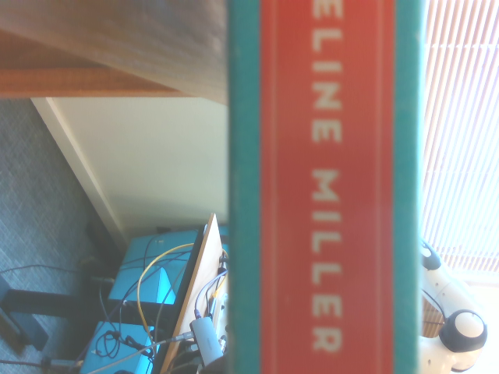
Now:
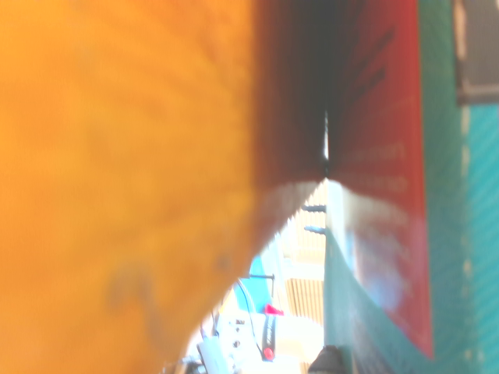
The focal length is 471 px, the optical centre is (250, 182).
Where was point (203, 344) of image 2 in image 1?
[195, 322]
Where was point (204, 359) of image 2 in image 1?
[197, 338]
